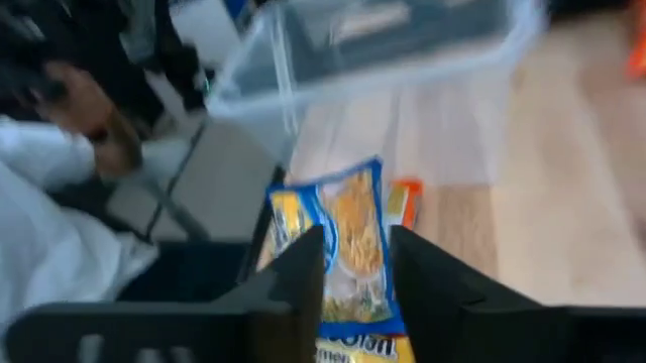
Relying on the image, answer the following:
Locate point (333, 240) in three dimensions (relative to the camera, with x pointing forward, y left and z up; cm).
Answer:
(24.7, -0.5, -4.2)

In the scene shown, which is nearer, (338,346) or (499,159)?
(338,346)

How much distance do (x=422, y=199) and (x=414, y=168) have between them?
0.030 metres

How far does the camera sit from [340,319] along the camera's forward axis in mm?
230

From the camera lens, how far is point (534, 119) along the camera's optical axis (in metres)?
0.315

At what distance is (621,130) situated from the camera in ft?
0.900

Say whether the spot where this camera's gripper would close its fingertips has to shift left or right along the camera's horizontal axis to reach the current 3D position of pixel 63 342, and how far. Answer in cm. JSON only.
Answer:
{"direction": "left", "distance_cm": 3.9}

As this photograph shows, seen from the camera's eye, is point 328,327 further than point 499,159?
No

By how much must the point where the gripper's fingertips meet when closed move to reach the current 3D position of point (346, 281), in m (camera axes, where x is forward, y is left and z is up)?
(0.123, -0.003, -0.050)

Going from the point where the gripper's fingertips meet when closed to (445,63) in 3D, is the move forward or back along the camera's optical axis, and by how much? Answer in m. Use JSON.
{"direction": "forward", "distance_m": 0.080}

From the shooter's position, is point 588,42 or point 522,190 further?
point 588,42

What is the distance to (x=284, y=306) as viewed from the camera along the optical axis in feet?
0.188

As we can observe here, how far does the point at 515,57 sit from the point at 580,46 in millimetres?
246

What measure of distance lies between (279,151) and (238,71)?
3.27 inches

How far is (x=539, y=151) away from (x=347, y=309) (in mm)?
221

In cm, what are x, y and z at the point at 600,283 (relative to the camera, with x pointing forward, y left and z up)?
(22.0, -18.4, -6.7)

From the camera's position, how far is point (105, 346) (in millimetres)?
35

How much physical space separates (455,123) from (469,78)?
1.89 inches

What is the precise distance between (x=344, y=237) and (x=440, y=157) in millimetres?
116

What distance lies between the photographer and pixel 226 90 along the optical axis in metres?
0.290

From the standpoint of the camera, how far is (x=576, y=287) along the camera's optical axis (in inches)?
8.82

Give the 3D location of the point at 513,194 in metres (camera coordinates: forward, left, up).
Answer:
(0.281, -0.159, -0.008)

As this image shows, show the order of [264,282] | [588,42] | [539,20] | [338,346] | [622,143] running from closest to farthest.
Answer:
[264,282] → [539,20] → [338,346] → [622,143] → [588,42]

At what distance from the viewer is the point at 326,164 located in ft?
1.073

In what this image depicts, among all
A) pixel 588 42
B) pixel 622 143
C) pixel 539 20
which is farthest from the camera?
pixel 588 42

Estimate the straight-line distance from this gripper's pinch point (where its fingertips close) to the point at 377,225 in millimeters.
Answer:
144

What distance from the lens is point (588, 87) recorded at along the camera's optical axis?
1.021ft
